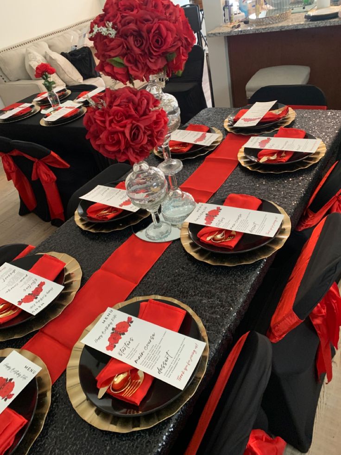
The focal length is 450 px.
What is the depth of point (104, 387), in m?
0.93
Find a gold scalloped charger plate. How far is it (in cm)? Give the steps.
Location: (134, 420)
Edges: (77, 412), (208, 341)
Span in pixels = sqrt((208 - 77)^2 + (412 - 341)^2) = 149 px
True span ≈ 30.0 cm
Depth = focal length * true span / span in pixels = 450 * 30.0 / 149 = 90.6 cm
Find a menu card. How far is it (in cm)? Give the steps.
Location: (146, 347)
Edges: (93, 327), (195, 365)
Span in pixels = sqrt((195 - 93)^2 + (365 - 327)^2) = 109 px
True span ≈ 23.7 cm
Depth = focal length * true span / span in pixels = 450 * 23.7 / 109 = 97.8 cm
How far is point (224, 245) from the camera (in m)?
1.16
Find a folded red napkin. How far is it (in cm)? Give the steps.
Location: (119, 367)
Edges: (113, 395), (168, 304)
Span in pixels = sqrt((168 - 113)^2 + (395 - 304)^2) = 106 px
True span ≈ 24.0 cm
Depth = focal length * true span / span in pixels = 450 * 24.0 / 106 = 101.9 cm
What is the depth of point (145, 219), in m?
1.40
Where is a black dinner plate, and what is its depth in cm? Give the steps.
Location: (156, 387)
Edges: (90, 400), (199, 333)
Span in pixels = sqrt((199 - 90)^2 + (400 - 333)^2) = 128 px
True span ≈ 26.2 cm
Depth = focal length * true span / span in pixels = 450 * 26.2 / 128 = 92.1 cm
